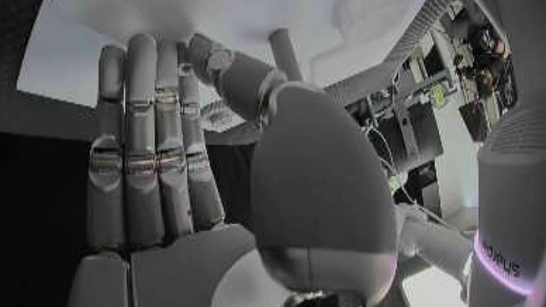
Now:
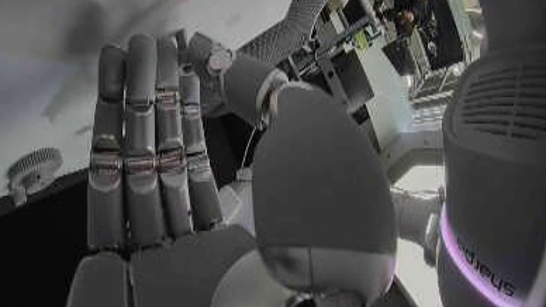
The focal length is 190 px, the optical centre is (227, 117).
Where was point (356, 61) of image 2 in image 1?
[431, 115]
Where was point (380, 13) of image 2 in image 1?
[459, 69]
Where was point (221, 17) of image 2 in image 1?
[355, 57]
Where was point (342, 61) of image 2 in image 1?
[417, 112]
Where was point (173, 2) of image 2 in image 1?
[346, 47]
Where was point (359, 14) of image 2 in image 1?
[438, 67]
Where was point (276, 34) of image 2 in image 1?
[371, 73]
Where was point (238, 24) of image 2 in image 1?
[358, 62]
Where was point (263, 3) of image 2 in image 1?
[374, 53]
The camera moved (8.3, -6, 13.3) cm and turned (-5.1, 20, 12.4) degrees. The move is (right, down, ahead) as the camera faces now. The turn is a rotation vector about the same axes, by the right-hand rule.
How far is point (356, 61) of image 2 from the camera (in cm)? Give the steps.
Match in image 1: (431, 115)
Lens distortion: too large to triangulate
Depth ~ 118.5 cm
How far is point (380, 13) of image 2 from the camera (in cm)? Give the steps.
Match in image 1: (459, 69)
Lens distortion: too large to triangulate
Depth ~ 164.5 cm
